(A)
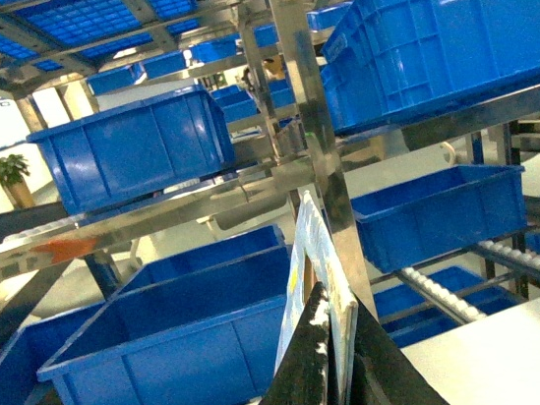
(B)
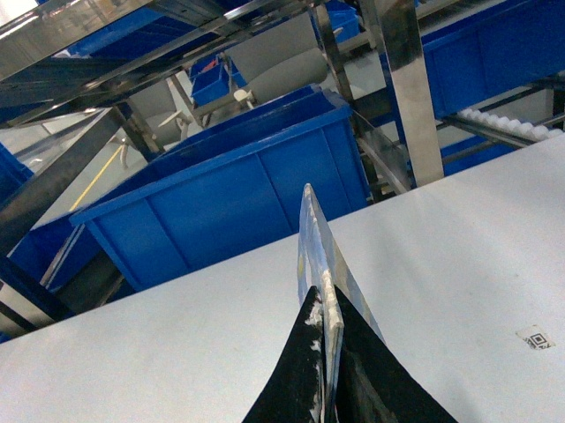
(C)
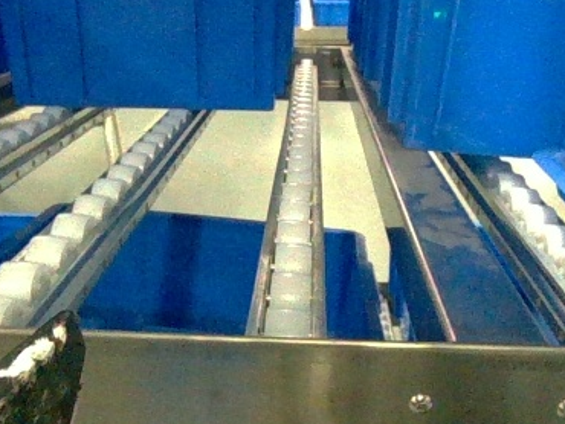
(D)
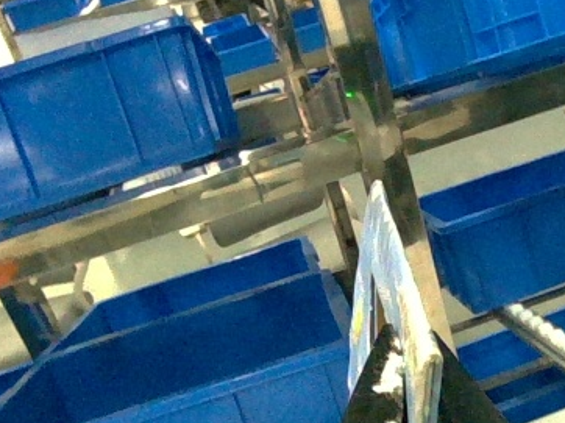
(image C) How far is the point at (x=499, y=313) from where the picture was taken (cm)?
I'd estimate 28.4 cm.
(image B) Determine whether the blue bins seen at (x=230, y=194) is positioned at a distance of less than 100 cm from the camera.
yes
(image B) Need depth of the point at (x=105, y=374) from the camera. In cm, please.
Close to 43.8 cm.
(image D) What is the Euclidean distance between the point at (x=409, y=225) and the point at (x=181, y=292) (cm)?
Estimated: 84.7 cm.
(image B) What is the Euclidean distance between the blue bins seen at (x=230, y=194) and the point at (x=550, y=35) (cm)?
Estimated: 77.9 cm.
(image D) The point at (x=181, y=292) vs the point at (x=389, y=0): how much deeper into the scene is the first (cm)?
Something like 58.4 cm.
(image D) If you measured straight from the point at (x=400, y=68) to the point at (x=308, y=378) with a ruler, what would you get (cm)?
Straight line: 38.3 cm.
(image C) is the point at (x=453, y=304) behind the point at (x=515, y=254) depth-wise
no
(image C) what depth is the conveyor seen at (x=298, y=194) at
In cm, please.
It's 46.7 cm away.
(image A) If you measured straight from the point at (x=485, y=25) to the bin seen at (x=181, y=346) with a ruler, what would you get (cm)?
Estimated: 65.6 cm.
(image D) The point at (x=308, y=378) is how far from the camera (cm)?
Approximately 67.0 cm.
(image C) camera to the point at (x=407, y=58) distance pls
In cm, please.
Close to 46.9 cm.
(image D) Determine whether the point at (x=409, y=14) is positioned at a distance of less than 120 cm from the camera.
yes
